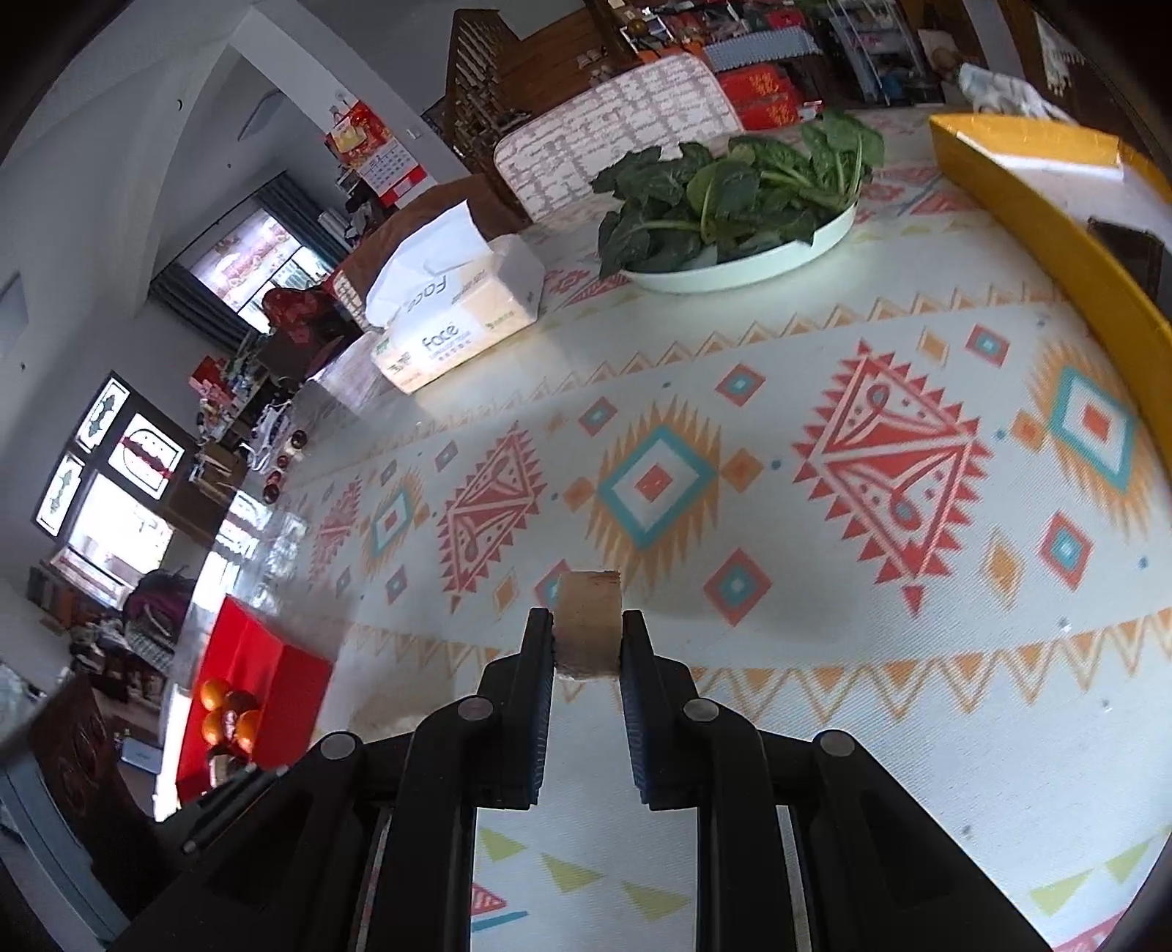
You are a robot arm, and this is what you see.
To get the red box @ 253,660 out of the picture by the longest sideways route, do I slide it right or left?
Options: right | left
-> right
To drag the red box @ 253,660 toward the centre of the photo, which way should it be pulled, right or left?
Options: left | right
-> right
